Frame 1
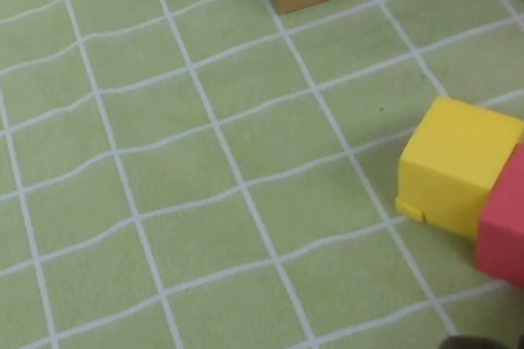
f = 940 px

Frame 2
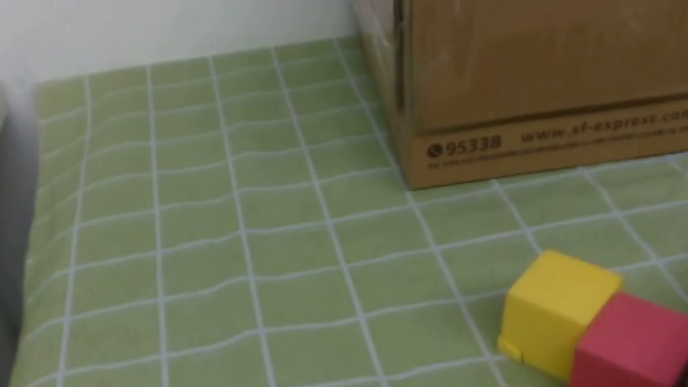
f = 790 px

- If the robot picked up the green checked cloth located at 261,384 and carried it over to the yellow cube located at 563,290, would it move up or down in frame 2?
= up
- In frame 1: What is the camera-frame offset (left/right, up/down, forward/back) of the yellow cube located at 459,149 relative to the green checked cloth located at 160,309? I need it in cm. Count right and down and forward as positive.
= [11.1, -6.4, -2.3]
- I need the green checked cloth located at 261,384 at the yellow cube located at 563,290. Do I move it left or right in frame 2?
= right
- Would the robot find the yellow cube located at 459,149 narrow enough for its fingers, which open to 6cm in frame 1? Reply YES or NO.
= YES
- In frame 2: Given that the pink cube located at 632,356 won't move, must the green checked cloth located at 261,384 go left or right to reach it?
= right
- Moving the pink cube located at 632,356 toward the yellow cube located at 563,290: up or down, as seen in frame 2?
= up
